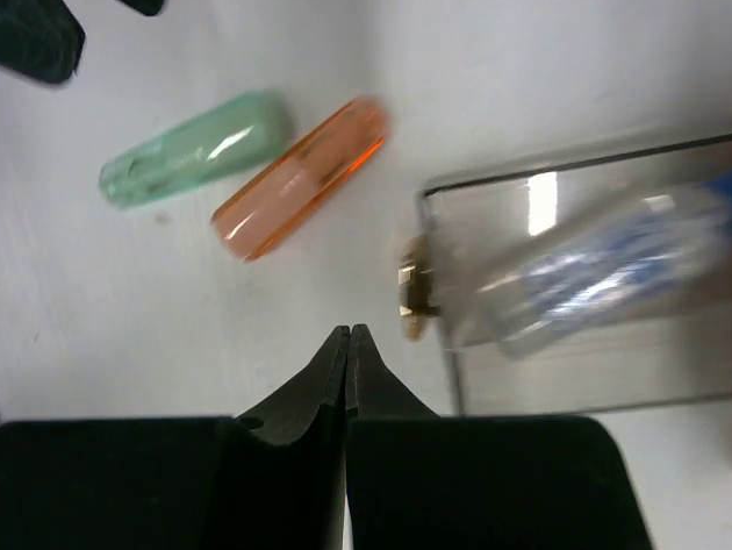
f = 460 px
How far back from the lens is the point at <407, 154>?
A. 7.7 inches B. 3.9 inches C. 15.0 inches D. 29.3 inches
A.
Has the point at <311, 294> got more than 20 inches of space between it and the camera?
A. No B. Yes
A.
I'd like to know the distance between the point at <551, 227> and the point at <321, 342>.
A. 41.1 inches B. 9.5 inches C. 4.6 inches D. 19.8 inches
C.
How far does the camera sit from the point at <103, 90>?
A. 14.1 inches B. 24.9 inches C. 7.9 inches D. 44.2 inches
C.
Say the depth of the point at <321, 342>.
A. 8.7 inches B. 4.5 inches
A.
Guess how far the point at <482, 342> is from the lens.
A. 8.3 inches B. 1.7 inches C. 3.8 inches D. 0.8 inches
A.
